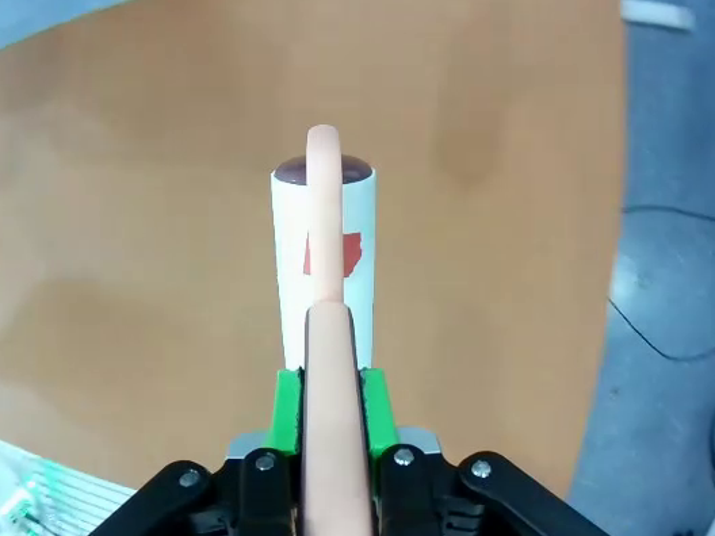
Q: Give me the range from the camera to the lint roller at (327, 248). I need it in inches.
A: 7in
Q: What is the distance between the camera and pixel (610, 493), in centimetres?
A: 134cm
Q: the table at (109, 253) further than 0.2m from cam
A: yes
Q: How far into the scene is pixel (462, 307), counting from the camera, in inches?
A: 17in
